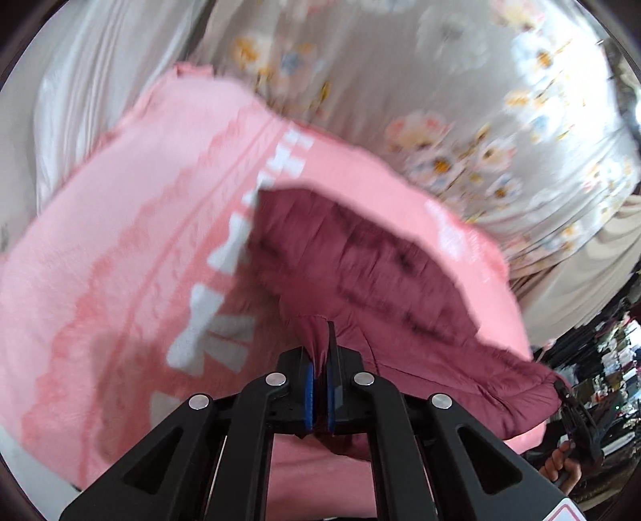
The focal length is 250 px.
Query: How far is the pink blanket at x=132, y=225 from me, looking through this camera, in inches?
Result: Roughly 11.0 inches from the viewpoint.
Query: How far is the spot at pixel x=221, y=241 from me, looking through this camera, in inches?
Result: Roughly 13.6 inches from the viewpoint.
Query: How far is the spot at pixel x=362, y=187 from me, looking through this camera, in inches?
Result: Roughly 26.0 inches from the viewpoint.
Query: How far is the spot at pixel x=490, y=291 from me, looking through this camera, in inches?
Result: Roughly 30.6 inches from the viewpoint.
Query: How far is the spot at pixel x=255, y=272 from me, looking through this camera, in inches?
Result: Roughly 13.7 inches from the viewpoint.
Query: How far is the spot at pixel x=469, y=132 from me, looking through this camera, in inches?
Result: Roughly 23.7 inches from the viewpoint.
